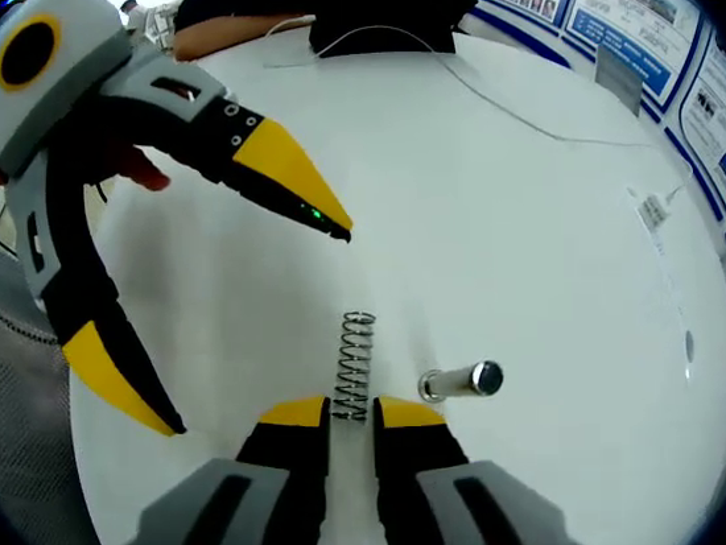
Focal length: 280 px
The small metal spring near (357,360) and the bare metal pin near (460,380) are 0.059 m apart.
Looking through the camera, the spot at (223,347) is about 0.129 m away.
Relative to the camera, the small metal spring near (357,360) sits at a depth of 0.131 m.
The vector from the spot at (483,57) to the spot at (502,313) has a length of 0.461 m.
Comparing the spot at (432,407) with the bare metal pin near (460,380), the nearer to the camera is the bare metal pin near (460,380).
Out of the spot at (506,205) and the spot at (502,313), the one further from the camera is the spot at (506,205).
